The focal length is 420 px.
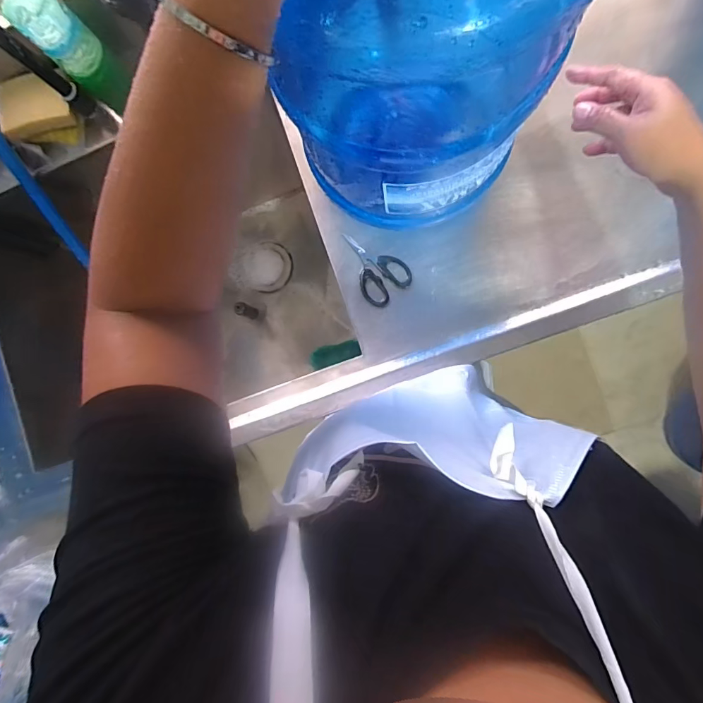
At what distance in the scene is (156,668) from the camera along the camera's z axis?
6.18 inches

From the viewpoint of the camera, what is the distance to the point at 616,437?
1336mm

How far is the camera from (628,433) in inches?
51.81

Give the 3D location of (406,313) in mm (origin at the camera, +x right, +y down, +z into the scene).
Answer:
(75, -52, 565)

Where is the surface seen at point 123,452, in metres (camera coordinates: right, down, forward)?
(-0.121, 0.054, 0.221)

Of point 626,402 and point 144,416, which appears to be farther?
point 626,402

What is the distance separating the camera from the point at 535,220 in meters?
0.54

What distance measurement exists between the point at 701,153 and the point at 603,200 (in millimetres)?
223

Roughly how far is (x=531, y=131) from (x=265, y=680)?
626 mm

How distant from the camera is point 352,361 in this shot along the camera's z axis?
22.32 inches

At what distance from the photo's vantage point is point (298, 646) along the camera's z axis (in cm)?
17.7

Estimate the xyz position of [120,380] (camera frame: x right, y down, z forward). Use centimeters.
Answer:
(-13.0, 1.6, 23.3)

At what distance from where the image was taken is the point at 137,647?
0.16 m

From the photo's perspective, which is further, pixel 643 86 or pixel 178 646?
pixel 643 86

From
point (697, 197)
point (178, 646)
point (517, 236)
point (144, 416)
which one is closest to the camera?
point (178, 646)

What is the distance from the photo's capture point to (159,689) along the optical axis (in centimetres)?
15.4

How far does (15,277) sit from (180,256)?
644 mm

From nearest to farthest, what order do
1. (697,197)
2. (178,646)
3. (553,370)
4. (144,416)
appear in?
(178,646) < (144,416) < (697,197) < (553,370)

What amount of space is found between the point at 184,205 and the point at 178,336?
76 millimetres

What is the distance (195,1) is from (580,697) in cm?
31.9

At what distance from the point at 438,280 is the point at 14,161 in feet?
2.13

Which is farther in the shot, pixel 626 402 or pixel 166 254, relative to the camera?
pixel 626 402

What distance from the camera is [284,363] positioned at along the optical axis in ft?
3.14
